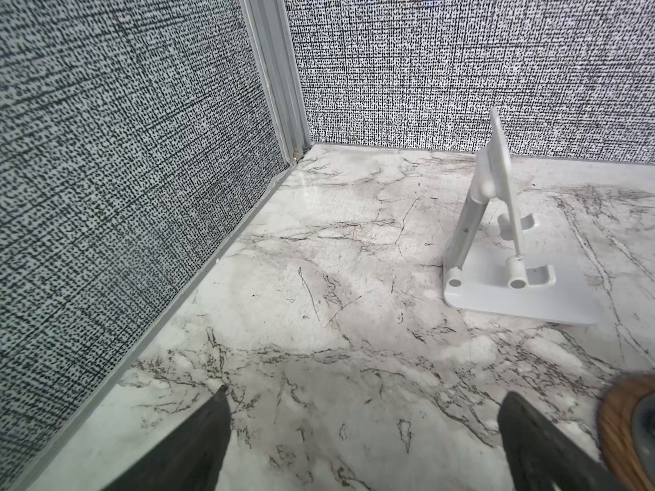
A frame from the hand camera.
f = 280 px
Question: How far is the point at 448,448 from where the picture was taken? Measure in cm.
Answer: ~14.9 cm.

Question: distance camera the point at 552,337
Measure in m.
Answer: ~0.178 m.

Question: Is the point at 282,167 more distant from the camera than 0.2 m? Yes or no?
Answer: Yes.

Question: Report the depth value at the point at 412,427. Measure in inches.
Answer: ~6.3 in.

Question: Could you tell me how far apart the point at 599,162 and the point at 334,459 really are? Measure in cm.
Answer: ~43.2 cm.

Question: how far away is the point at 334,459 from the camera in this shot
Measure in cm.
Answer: ~15.9 cm.

